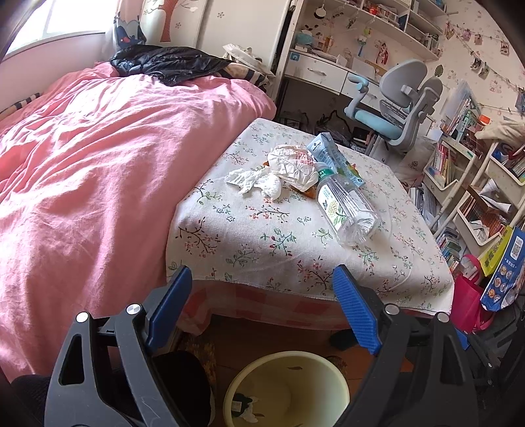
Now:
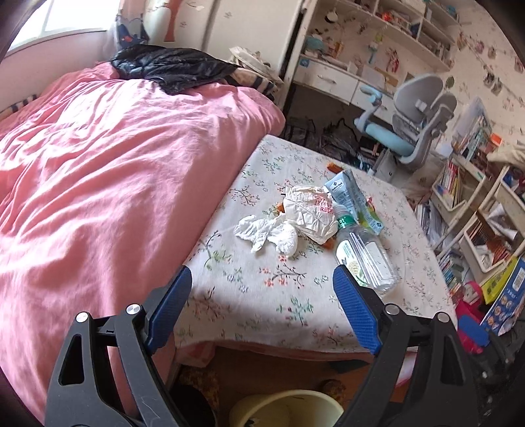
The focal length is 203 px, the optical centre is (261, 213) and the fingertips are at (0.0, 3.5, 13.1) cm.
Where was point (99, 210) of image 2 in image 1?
[110, 158]
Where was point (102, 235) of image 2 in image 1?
[111, 173]
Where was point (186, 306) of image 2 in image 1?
[178, 239]
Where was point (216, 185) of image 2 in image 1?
[210, 149]
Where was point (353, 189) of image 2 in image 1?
[332, 149]
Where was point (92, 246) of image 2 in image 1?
[101, 182]
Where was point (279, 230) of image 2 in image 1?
[264, 179]
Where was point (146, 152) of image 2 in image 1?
[150, 122]
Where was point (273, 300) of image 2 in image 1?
[257, 229]
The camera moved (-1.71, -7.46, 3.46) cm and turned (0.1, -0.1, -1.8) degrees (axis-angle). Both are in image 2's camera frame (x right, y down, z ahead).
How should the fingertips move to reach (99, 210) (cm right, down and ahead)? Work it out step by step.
Match in image 1: (110, 158)
Lens distortion: too large to triangulate
Estimated depth ≈ 17.2 cm
Right of the camera ≈ -17.9 cm
Down from the camera ≈ -0.4 cm
Offset = (right, down, depth) - fingertips = (-17.9, -0.4, 17.2) - (0.0, 3.5, 13.1) = (-17.9, -3.9, 4.1) cm
Would the fingertips close on that exact spot? no
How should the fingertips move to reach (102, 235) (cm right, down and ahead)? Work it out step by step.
Match in image 1: (111, 173)
Lens distortion: too large to triangulate
Estimated depth ≈ 15.7 cm
Right of the camera ≈ -16.0 cm
Down from the camera ≈ 2.1 cm
Offset = (right, down, depth) - fingertips = (-16.0, 2.1, 15.7) - (0.0, 3.5, 13.1) = (-16.0, -1.4, 2.6) cm
Would the fingertips close on that exact spot? no
